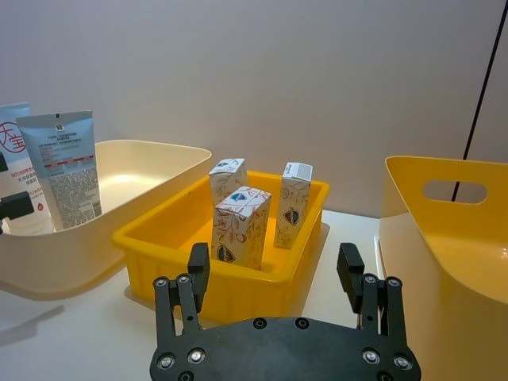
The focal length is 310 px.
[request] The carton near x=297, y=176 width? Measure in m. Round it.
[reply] 0.03m
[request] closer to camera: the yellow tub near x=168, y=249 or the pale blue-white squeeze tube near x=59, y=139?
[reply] the yellow tub
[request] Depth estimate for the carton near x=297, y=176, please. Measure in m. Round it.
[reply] 0.37m
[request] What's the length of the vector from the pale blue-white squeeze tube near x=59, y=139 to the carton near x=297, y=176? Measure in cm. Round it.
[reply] 27cm
